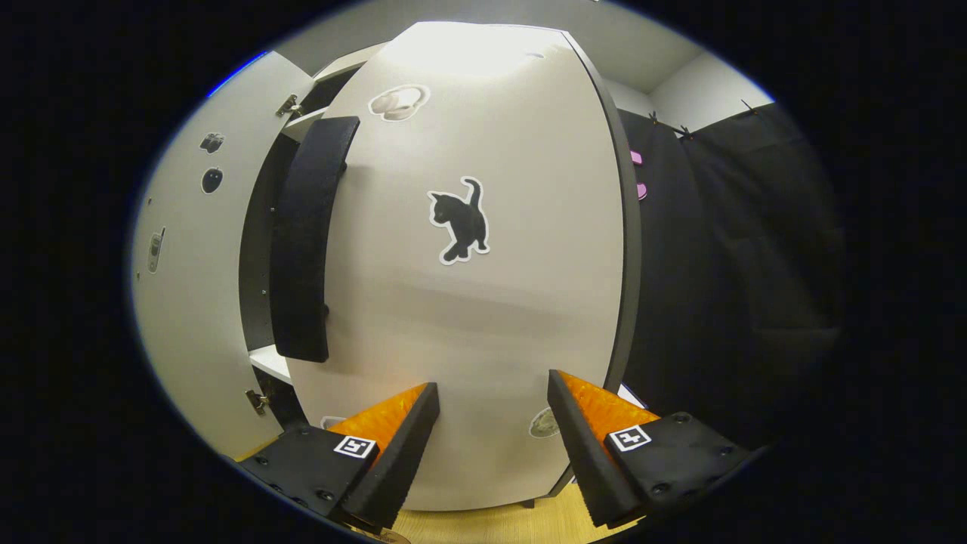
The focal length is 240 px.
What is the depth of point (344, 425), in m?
0.077
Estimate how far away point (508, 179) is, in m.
0.145
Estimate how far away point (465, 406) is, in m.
0.147
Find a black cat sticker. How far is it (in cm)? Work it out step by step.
Location: (459, 221)
Edges: (433, 225), (485, 215)
Apparent size = sqrt((485 - 433)^2 + (225 - 215)^2) = 53 px
True size ≈ 3.2 cm
Depth = focal length * true size / apparent size = 240 * 3.2 / 53 = 14.5 cm
